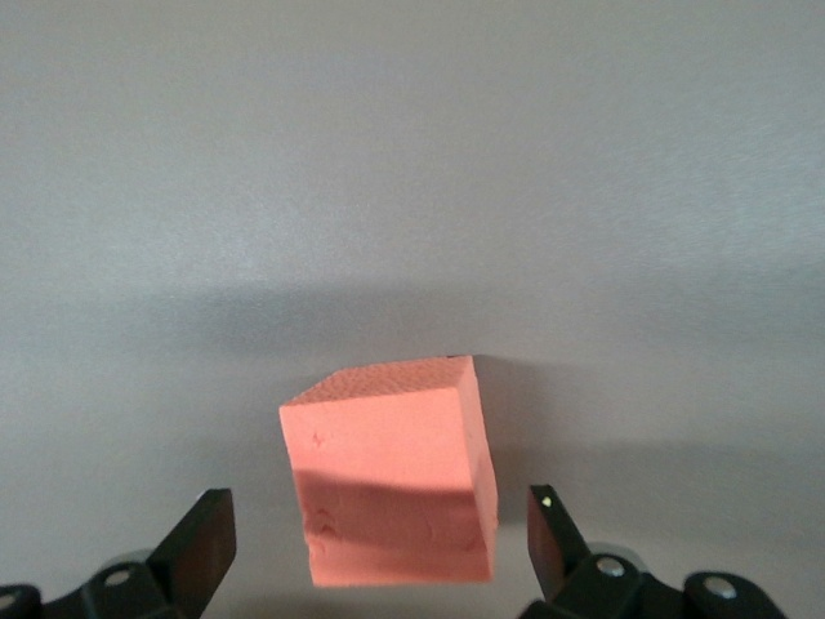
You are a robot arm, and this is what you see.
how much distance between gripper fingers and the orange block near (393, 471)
Roughly 16 mm.
